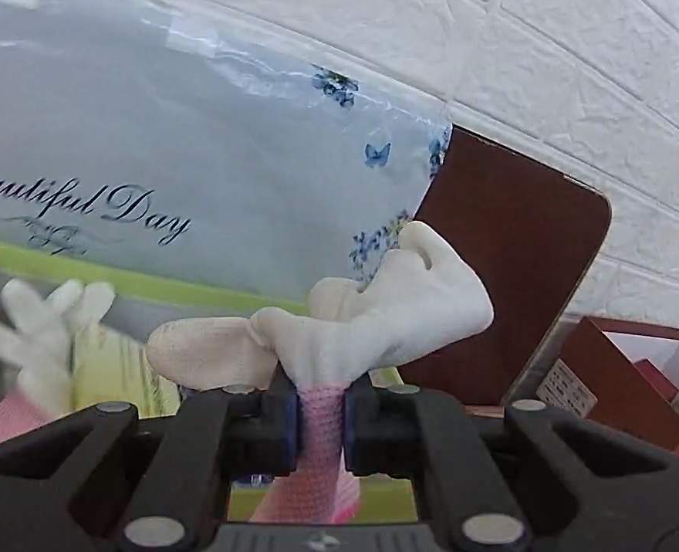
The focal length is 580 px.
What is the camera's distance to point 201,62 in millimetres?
301

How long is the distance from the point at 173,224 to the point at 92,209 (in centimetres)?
5.3

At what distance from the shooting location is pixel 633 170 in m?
0.50

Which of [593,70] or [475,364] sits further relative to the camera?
[475,364]

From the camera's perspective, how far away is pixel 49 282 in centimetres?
32.5

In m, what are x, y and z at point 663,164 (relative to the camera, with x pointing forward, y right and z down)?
(0.506, 0.330, -0.106)

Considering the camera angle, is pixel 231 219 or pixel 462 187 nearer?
pixel 231 219

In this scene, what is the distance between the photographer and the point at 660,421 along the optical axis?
461 mm

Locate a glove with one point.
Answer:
(377, 313)

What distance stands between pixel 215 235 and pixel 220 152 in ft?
0.19

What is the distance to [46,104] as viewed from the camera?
28.2cm

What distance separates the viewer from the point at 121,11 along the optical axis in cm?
27.4

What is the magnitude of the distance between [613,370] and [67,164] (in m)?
0.51

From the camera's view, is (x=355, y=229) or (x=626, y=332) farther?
(x=626, y=332)

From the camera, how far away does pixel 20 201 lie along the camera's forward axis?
308mm

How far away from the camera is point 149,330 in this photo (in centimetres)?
36.6

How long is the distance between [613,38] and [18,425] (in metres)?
0.50

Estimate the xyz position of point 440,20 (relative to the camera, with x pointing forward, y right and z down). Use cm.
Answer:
(35.5, 7.0, -17.1)
